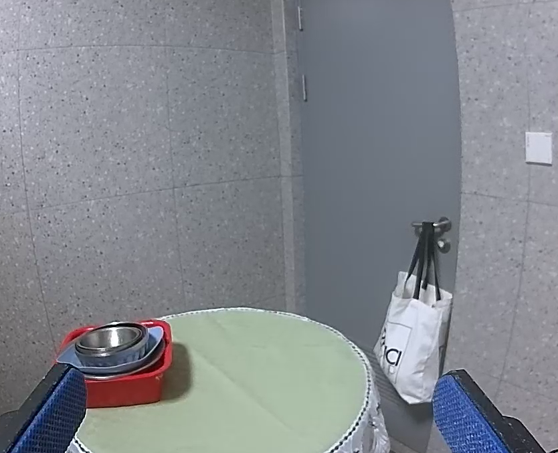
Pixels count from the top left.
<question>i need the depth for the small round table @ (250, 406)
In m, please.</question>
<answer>Looks like 0.65 m.</answer>
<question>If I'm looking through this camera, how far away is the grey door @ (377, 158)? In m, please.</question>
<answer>The depth is 1.74 m.</answer>
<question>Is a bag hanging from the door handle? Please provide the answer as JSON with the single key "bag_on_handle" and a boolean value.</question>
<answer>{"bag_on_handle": true}</answer>
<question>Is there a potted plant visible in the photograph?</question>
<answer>No, there is not.</answer>
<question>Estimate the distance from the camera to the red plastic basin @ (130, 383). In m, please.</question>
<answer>Roughly 0.65 m from the viewpoint.</answer>
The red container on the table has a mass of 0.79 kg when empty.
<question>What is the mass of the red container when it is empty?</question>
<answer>The red container has a mass of 0.79 kg when it is empty.</answer>
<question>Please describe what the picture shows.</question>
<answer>The picture shows a round table with a green covering and a red container of nested bowls on it, in front of speckled grey walls and a grey door with a white bag hanging from its handle, while two blue textured gripper fingers appear at the lower edges.</answer>
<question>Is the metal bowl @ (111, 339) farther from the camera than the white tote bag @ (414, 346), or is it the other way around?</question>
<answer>the white tote bag</answer>
